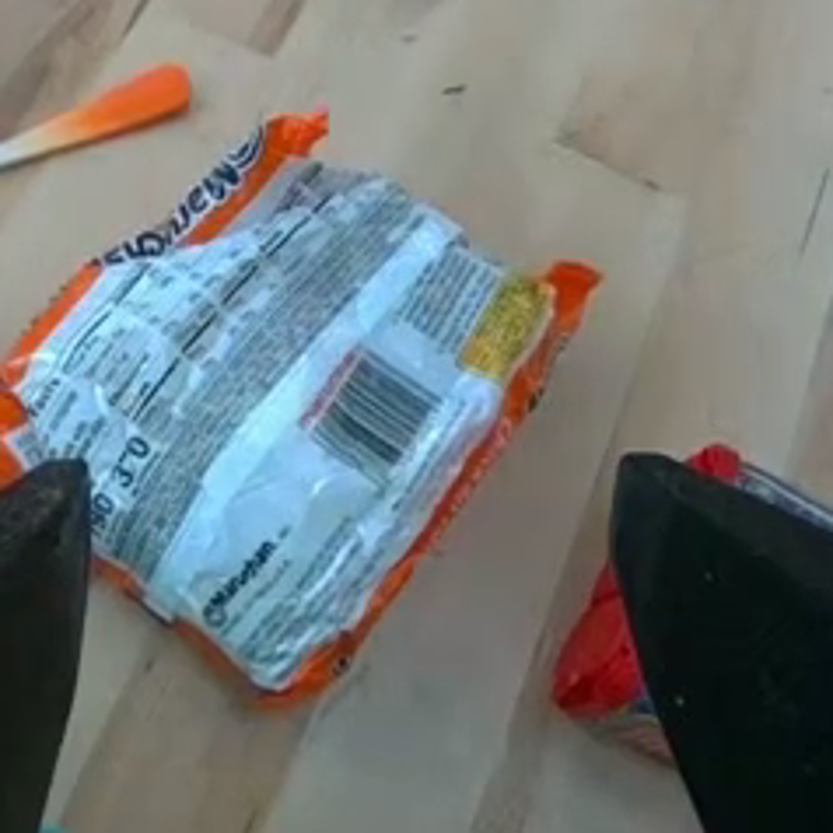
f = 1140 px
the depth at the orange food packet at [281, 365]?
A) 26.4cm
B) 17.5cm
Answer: A
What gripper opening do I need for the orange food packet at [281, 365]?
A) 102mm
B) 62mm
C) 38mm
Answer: A
